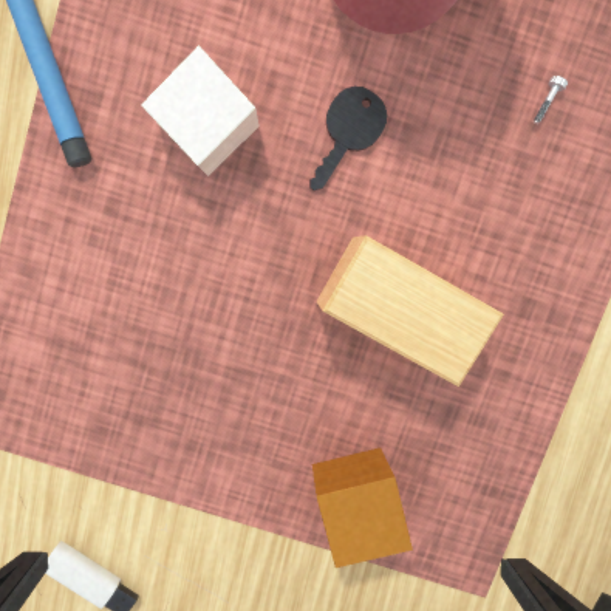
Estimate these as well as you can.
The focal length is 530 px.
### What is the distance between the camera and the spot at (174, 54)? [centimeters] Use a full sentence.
From the lens, the spot at (174, 54) is about 23.3 centimeters away.

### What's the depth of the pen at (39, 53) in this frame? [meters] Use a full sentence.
From the viewpoint of this photo, the pen at (39, 53) is 0.220 meters away.

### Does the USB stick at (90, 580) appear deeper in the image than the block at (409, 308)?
yes

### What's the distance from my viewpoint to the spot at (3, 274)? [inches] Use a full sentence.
From the lens, the spot at (3, 274) is about 9.4 inches away.

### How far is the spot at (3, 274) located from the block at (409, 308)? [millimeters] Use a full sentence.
The estimated distance from the block at (409, 308) to the spot at (3, 274) is 182 millimeters.

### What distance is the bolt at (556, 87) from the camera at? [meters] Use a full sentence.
Measured from the camera, the bolt at (556, 87) is 0.237 meters away.

